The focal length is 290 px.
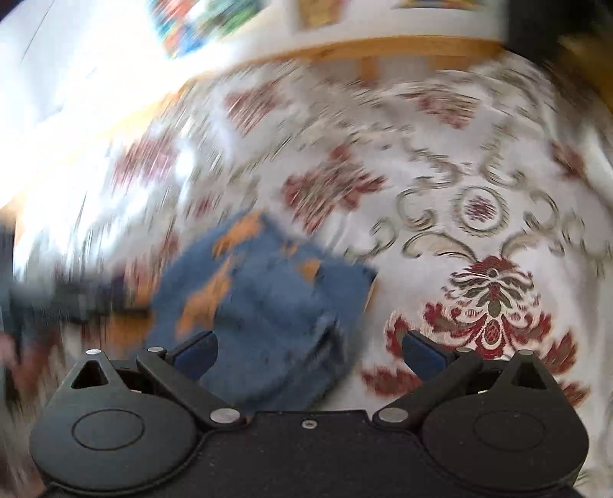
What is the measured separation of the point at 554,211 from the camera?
216mm

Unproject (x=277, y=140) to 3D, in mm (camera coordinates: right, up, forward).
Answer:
(-58, 220, 473)

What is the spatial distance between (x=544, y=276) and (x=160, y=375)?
0.817ft

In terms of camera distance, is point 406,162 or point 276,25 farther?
point 276,25

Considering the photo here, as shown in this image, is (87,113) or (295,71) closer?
(295,71)

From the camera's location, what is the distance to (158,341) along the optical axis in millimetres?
221

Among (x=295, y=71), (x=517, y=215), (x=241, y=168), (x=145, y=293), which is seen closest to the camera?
(x=517, y=215)

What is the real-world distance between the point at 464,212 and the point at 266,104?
0.43 meters

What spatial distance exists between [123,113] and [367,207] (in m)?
0.68

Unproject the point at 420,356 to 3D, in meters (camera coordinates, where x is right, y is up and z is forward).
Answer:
(0.045, -0.038, 0.107)

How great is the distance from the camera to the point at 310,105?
50.4 cm

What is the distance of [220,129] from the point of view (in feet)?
1.64

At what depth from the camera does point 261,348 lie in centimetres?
18.1

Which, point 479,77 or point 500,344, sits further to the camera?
point 479,77

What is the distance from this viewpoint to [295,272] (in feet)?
0.70

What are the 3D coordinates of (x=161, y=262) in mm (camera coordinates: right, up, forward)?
(-192, 3, 336)

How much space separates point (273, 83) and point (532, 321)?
0.65 m

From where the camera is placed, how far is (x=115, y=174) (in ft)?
1.39

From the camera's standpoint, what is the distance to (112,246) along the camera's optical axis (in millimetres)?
373

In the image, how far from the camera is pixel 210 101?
525mm

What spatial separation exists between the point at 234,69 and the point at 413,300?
893 mm

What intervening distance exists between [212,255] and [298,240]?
9.4 centimetres

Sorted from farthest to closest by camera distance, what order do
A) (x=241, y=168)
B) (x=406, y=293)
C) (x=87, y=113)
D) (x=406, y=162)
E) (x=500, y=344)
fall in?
1. (x=87, y=113)
2. (x=241, y=168)
3. (x=406, y=162)
4. (x=406, y=293)
5. (x=500, y=344)
